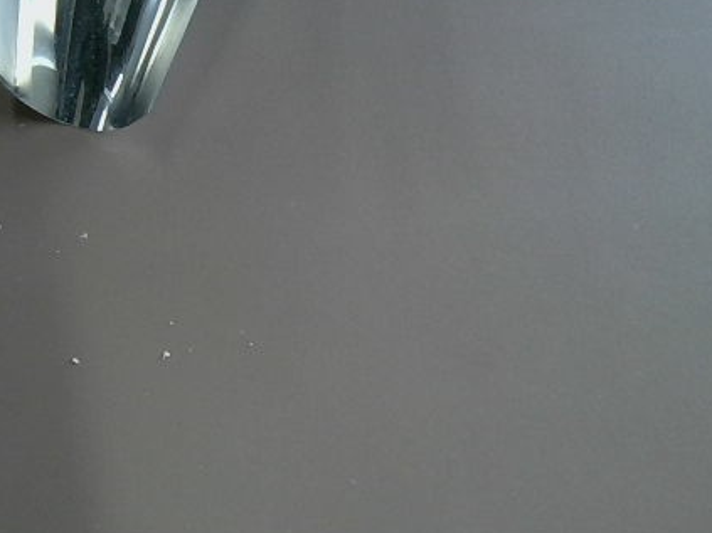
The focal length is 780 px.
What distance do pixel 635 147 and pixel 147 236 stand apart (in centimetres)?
21.9

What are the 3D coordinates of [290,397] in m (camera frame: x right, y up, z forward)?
(-0.029, -0.058, 0.345)

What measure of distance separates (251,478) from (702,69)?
27.1cm

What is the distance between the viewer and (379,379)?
1.146 feet

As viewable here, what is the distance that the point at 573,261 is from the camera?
0.36 m

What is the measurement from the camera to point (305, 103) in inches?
13.27

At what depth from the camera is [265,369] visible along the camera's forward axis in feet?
1.12

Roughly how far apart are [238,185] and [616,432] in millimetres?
205

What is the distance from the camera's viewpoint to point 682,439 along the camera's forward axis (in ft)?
1.21

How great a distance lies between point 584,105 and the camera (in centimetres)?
35.4

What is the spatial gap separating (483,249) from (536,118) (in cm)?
6.2

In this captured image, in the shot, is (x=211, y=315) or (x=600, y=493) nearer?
(x=211, y=315)

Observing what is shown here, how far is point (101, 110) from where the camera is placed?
12.47 inches

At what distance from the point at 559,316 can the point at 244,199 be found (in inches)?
5.92

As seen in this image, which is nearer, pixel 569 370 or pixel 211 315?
pixel 211 315

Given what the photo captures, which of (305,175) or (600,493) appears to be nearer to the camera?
(305,175)

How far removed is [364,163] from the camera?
0.34m

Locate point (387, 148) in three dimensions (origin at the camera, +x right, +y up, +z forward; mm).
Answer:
(14, 52, 343)

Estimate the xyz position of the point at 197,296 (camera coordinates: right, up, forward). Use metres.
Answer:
(-0.069, -0.013, 0.336)

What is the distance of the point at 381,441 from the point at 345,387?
2.9 centimetres

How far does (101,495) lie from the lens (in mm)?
336
